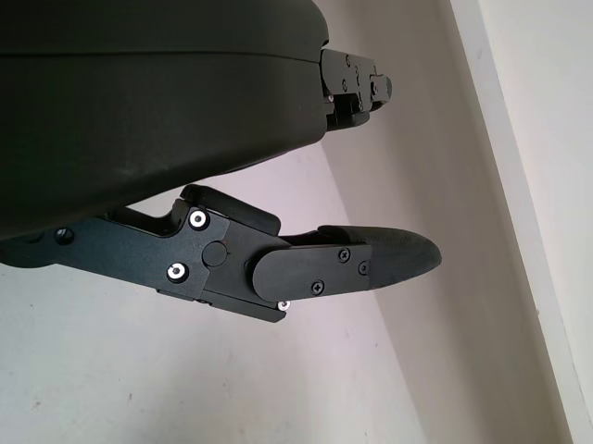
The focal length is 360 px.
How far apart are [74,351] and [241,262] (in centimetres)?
10.5

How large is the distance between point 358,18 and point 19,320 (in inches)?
12.62

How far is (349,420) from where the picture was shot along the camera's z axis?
0.27m

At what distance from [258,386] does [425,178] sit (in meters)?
0.23

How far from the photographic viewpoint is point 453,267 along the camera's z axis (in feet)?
1.11

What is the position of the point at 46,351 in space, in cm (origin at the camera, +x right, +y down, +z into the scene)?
(-9.3, 5.0, 13.4)

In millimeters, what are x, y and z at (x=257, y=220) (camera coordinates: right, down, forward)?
(-9, 0, 83)

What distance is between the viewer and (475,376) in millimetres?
359

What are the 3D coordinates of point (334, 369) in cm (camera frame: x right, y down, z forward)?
(2.9, 11.4, 27.4)

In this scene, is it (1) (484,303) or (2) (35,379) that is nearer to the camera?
(2) (35,379)

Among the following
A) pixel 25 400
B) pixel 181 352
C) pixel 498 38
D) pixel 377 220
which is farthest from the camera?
pixel 377 220

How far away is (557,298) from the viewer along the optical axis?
289 mm

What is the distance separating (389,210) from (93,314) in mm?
271

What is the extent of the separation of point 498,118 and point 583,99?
0.07m

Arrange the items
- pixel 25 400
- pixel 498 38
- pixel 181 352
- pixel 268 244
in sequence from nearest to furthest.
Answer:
pixel 268 244 < pixel 25 400 < pixel 181 352 < pixel 498 38

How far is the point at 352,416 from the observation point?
0.28m

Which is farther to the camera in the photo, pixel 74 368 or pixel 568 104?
pixel 568 104

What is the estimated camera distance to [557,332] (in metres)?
0.29

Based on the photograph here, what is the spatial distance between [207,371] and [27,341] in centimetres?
8.4

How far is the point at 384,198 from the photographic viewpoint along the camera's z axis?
351mm

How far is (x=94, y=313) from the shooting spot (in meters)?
0.15

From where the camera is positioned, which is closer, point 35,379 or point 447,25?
point 35,379

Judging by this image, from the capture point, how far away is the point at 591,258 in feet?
0.97
